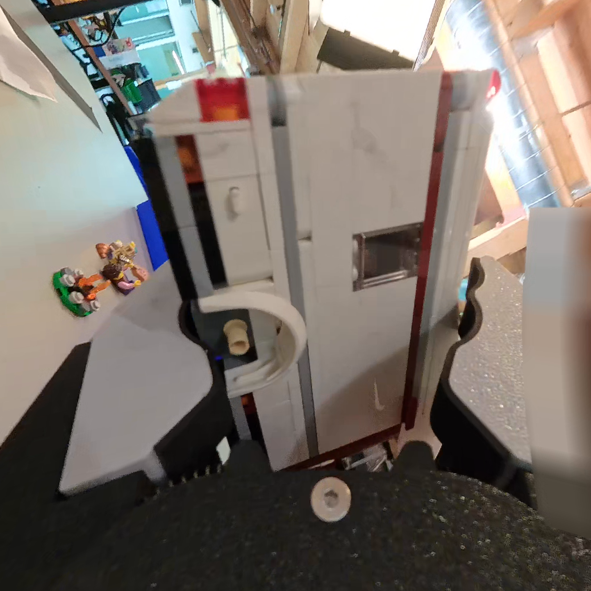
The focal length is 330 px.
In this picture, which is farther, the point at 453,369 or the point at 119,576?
the point at 453,369

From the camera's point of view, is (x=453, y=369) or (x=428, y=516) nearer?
(x=428, y=516)

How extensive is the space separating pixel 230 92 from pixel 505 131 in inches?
89.02

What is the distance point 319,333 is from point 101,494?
0.177 feet

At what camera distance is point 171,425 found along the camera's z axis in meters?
0.069

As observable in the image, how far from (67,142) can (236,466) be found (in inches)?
16.25

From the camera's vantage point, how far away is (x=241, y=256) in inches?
2.94

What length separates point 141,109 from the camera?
3.400 m

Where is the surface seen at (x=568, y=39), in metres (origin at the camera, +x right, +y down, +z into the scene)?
(1.790, -1.672, 1.840)

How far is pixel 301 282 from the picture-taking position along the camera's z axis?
8.2cm

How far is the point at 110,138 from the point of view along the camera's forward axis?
23.92 inches

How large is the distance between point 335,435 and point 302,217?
77mm

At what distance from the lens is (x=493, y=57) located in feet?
5.264

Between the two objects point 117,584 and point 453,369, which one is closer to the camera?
point 117,584

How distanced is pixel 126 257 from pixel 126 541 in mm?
300

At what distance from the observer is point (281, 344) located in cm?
9.3

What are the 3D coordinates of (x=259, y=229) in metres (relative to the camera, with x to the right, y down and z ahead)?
(-0.007, -0.015, 0.072)

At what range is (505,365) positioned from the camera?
72 millimetres

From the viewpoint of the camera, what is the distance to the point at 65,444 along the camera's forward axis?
0.068 m

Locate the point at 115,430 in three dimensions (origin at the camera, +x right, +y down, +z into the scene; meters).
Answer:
(-0.033, 0.025, 0.069)

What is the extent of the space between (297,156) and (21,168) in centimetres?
25.7
